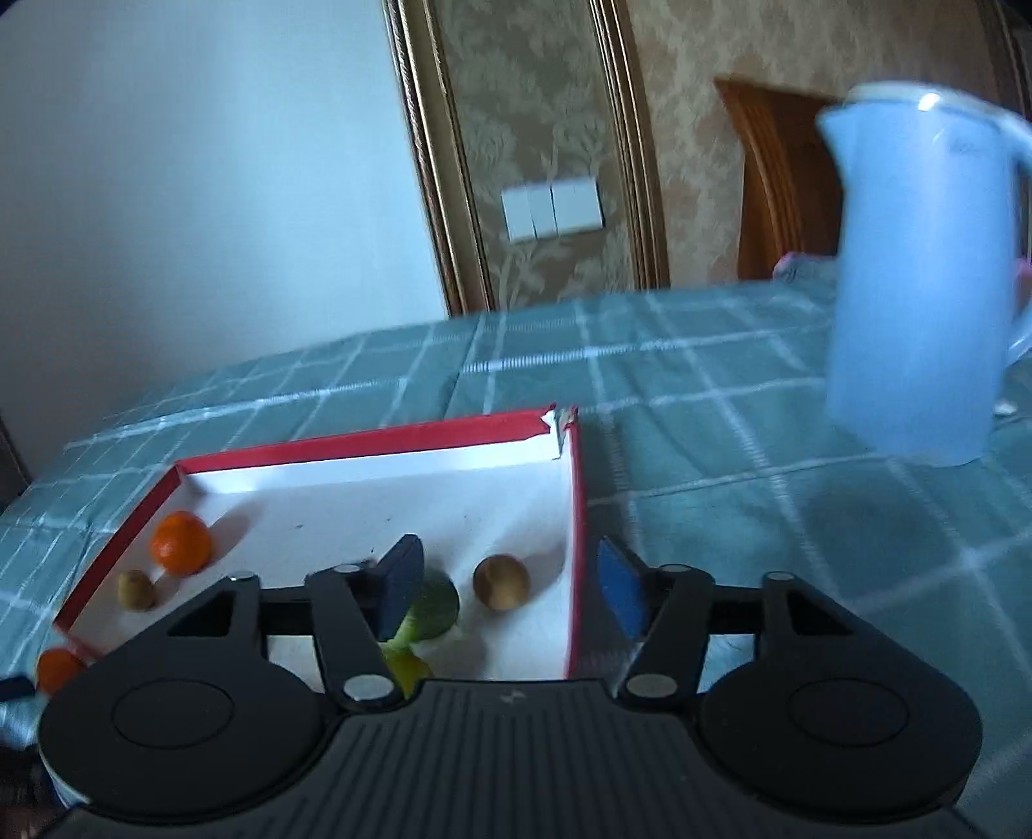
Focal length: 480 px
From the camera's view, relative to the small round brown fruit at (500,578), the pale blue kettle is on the right.
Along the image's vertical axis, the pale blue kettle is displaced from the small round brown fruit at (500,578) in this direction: up.
